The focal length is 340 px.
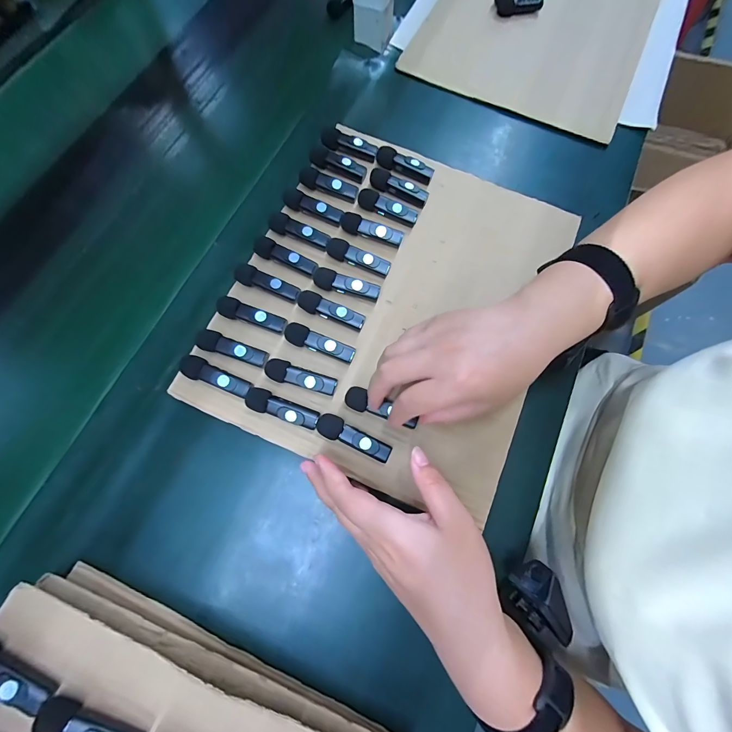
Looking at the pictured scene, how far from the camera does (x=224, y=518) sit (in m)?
0.298

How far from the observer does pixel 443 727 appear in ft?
0.863

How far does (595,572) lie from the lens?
232 millimetres

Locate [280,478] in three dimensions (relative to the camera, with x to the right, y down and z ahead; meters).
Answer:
(-0.078, 0.103, 0.309)

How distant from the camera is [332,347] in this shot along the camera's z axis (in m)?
0.302

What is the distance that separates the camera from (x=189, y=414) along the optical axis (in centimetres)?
31.3

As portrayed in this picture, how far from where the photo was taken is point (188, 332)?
338 mm

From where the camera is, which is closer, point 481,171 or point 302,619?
point 302,619

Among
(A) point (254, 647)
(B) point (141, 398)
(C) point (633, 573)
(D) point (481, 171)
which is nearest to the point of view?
(C) point (633, 573)

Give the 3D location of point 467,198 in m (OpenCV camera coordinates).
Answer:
(0.112, -0.185, 0.373)

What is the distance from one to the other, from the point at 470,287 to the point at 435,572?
25.6cm

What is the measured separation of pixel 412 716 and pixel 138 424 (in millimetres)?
330

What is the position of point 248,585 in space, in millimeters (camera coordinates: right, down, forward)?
(-98, 183, 283)

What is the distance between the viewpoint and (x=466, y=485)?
0.949 ft

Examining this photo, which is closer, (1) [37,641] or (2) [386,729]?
(1) [37,641]

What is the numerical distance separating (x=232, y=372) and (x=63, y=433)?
1.039 meters

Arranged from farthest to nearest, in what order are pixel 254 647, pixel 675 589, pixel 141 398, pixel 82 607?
pixel 141 398 > pixel 254 647 > pixel 82 607 > pixel 675 589

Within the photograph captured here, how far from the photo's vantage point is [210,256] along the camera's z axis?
0.365m

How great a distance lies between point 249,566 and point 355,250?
0.300m

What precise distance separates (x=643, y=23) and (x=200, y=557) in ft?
3.275

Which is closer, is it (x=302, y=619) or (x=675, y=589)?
(x=675, y=589)

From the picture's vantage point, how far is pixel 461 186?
0.375 m

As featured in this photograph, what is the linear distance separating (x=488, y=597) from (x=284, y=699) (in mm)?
163
